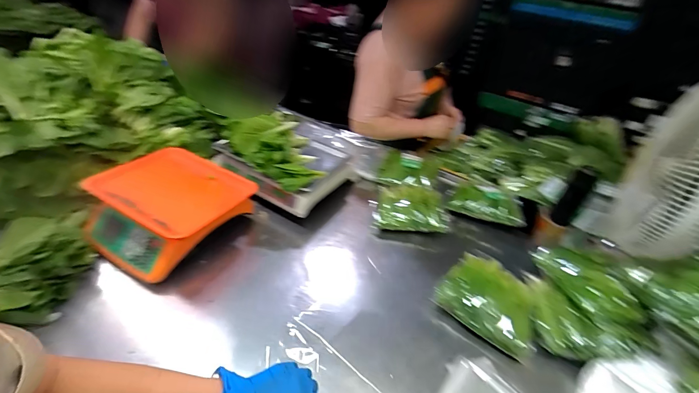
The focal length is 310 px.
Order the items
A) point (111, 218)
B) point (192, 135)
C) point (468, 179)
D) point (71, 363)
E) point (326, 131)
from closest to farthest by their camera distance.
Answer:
1. point (71, 363)
2. point (111, 218)
3. point (192, 135)
4. point (468, 179)
5. point (326, 131)

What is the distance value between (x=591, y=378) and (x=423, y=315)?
0.986ft

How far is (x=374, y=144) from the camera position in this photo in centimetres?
124.4

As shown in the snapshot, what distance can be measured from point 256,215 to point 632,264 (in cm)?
87.6

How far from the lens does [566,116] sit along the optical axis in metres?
1.260

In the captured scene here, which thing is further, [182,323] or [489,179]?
[489,179]

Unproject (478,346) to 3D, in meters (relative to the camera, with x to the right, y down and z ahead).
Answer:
(0.254, 0.296, 0.619)

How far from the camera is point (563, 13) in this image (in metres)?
1.036

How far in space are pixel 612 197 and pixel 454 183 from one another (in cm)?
43.7

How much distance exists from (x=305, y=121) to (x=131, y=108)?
2.111 ft

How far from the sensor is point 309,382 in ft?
1.476

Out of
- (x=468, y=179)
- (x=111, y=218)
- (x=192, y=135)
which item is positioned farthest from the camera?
(x=468, y=179)

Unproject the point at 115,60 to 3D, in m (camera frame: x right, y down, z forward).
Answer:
(-0.711, -0.416, 0.956)

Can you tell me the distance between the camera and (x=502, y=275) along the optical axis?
72.6 centimetres

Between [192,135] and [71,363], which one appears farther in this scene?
[192,135]

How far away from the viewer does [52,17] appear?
1.458 meters

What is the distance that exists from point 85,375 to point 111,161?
2.219 feet

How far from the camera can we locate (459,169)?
1211mm

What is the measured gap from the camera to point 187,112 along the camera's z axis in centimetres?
100.0

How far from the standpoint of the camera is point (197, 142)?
1.015 m

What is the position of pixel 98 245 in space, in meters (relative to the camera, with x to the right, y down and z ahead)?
(-0.540, 0.105, 0.675)

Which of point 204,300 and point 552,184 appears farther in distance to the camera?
point 552,184

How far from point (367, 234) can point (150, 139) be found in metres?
0.675
